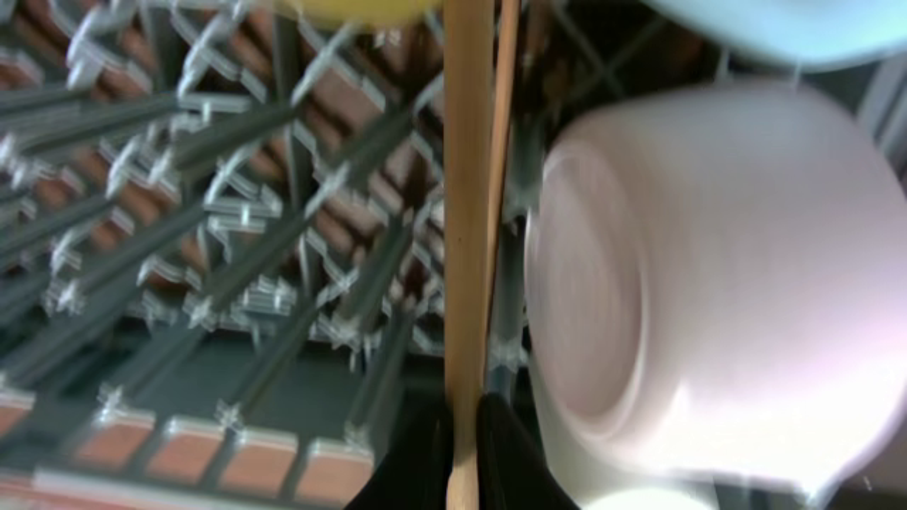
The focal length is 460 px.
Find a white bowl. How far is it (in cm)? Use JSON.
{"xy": [709, 269], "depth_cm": 9.3}
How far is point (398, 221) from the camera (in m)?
0.220
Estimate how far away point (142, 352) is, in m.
0.210
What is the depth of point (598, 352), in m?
0.120
